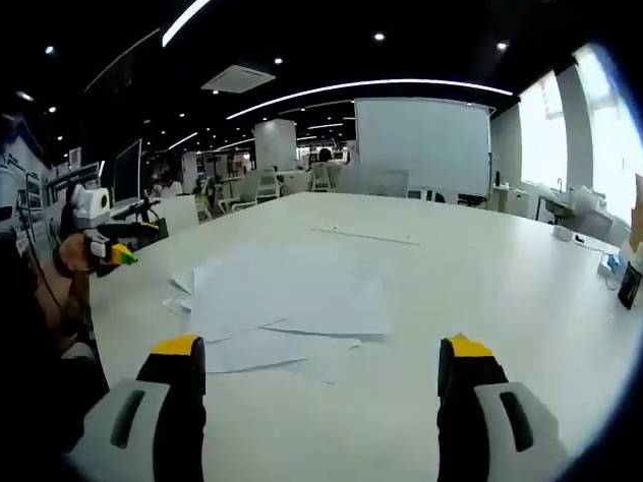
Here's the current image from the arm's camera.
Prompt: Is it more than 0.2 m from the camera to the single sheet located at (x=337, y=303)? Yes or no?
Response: Yes.

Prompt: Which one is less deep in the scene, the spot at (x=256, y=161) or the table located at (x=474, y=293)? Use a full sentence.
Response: Between the spot at (x=256, y=161) and the table located at (x=474, y=293), the lens is nearest to the table located at (x=474, y=293).

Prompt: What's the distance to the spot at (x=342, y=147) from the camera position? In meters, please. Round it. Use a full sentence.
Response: From where the picture was taken, the spot at (x=342, y=147) is about 4.63 m away.

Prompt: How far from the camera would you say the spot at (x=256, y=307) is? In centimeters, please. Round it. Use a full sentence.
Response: From the lens, the spot at (x=256, y=307) is about 28 cm away.

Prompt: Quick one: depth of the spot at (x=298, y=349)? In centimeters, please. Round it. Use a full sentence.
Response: From where the picture was taken, the spot at (x=298, y=349) is about 21 cm away.

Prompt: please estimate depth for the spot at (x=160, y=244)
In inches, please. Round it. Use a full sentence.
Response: The z-distance from the camera to the spot at (x=160, y=244) is 22 in.

